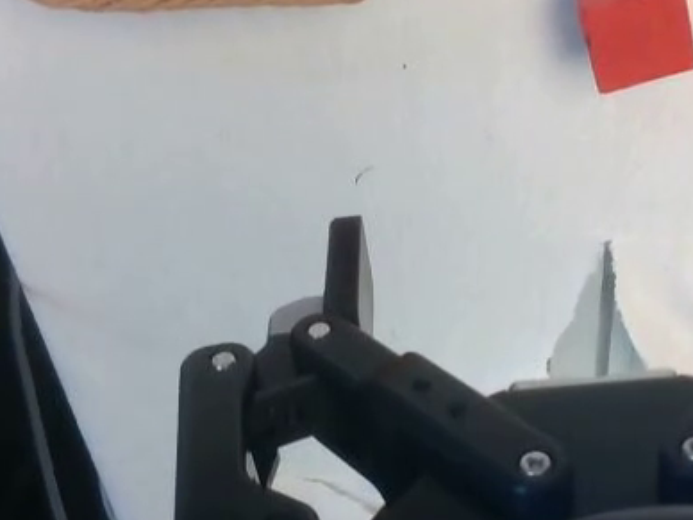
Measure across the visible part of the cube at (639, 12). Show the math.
True size ≈ 4.7 cm
Opposite edges: (583, 27), (685, 0)
Size in the image = √((685 - 583)² + (27 - 0)²) = 106 px
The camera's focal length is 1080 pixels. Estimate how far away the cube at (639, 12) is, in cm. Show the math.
Distance from the camera = focal length · true size / size in the image = 1080 · 4.7 / 106 = 47.9 cm
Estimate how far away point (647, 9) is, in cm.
50.5
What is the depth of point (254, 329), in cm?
73.0
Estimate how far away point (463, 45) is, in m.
0.578
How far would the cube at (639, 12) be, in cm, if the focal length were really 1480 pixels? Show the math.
Distance from the camera = focal length · true size / size in the image = 1480 · 4.7 / 106 = 65.6 cm
